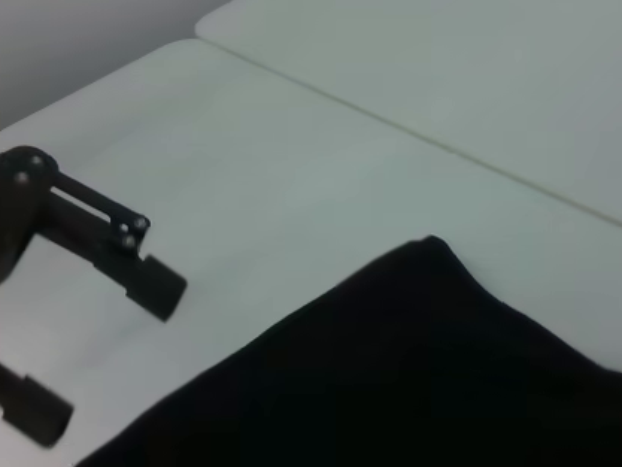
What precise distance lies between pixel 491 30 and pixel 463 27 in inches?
0.94

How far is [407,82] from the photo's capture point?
2.081ft

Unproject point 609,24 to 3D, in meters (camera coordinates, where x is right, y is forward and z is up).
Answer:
(0.208, 0.621, 0.145)

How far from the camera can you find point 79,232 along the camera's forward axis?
1.024 ft

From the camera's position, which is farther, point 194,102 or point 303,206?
point 194,102

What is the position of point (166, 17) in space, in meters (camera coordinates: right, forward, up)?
(-0.135, 0.849, 0.203)

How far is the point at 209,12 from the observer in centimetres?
86.9

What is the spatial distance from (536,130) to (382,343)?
189mm

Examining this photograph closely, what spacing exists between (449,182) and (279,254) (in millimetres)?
109

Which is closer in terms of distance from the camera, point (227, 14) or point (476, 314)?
point (476, 314)

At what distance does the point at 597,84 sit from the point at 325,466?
0.314 m

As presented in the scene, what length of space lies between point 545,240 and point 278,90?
27.6cm

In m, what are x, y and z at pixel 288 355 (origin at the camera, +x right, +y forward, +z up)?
(-0.011, 0.453, -0.061)

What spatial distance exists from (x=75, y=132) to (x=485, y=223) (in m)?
0.360

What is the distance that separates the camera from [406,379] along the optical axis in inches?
16.63

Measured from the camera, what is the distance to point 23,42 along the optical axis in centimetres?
79.5

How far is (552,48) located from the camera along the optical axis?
61.6 centimetres

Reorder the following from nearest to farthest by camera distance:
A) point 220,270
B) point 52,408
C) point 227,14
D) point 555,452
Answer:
point 52,408
point 555,452
point 220,270
point 227,14

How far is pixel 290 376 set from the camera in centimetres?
44.3

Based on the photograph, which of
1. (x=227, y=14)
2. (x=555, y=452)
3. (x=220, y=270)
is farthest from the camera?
(x=227, y=14)

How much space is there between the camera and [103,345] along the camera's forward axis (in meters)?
0.503

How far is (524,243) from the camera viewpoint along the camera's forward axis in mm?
475

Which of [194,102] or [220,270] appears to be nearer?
[220,270]
